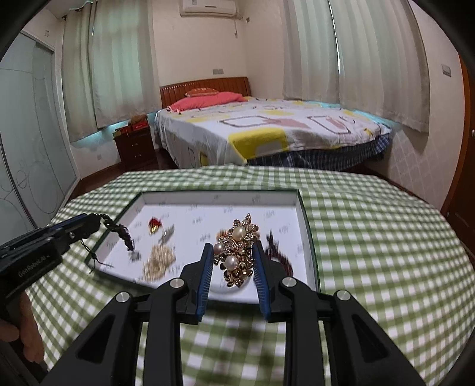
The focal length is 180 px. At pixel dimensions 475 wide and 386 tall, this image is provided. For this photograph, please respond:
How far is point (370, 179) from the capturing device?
425mm

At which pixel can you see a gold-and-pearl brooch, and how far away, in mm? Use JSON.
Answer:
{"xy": [236, 252], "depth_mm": 111}

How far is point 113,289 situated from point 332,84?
1.961 m

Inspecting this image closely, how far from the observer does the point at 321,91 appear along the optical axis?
4.486 ft

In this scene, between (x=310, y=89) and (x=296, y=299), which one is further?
(x=310, y=89)

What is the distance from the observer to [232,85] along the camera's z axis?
235.4cm

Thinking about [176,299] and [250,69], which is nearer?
[176,299]

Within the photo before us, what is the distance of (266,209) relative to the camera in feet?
1.074

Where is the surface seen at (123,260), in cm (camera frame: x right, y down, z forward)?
(-17.8, 9.3, 25.1)

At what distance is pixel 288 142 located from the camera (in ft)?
1.953

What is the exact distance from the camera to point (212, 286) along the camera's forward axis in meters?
0.210

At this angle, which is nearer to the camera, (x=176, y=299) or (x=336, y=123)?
(x=176, y=299)

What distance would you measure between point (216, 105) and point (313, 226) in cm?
193.0

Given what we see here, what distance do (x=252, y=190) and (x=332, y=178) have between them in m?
0.269

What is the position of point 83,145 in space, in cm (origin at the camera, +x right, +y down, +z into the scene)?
(-199.9, -79.2, 175.9)

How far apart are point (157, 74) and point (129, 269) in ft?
8.025

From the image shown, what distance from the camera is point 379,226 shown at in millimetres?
255

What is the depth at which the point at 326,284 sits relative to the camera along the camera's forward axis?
0.630 feet
